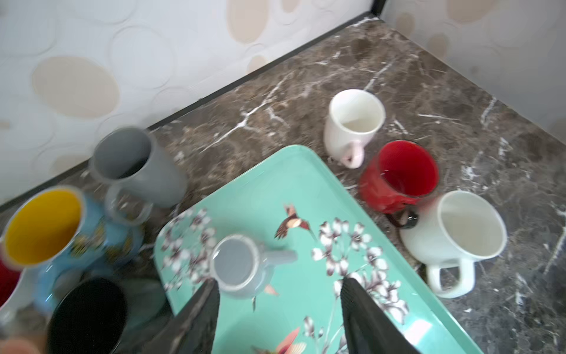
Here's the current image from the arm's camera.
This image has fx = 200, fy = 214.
Moving the grey mug at (130, 164) over to the red mug at (399, 177) requires a horizontal shift in the frame to the right.
To place the tray at (293, 178) at the red mug at (399, 177), the robot would have to move it horizontally to the right in the image.
